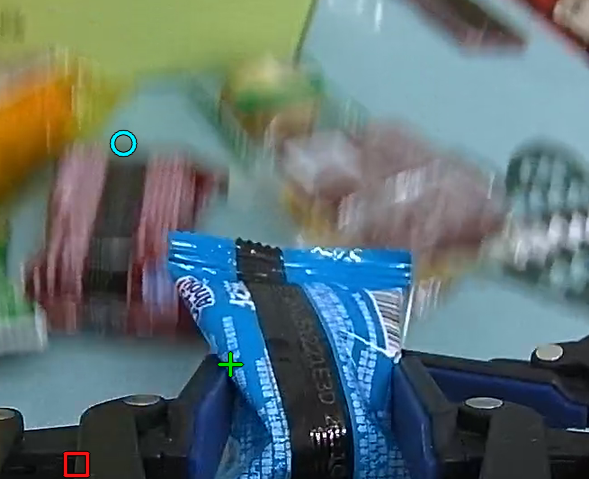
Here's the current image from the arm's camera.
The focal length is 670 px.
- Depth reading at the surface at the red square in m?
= 0.090
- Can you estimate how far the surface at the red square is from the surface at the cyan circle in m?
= 0.226
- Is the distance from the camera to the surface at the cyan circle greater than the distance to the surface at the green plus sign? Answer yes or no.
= Yes.
